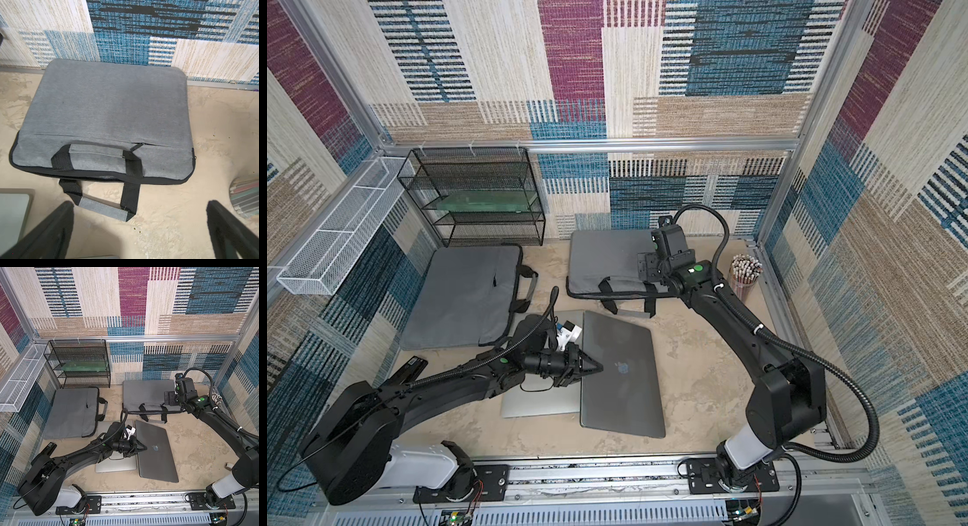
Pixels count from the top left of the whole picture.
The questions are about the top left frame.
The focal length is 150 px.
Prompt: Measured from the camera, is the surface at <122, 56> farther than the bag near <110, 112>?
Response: Yes

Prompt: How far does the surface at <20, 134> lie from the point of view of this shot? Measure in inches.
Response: 14.0 in

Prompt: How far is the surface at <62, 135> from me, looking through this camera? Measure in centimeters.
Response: 34.5 cm

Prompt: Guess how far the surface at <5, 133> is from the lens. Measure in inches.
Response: 15.8 in

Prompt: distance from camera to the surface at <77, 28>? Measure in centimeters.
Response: 37.6 cm

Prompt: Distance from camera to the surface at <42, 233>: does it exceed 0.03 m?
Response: Yes

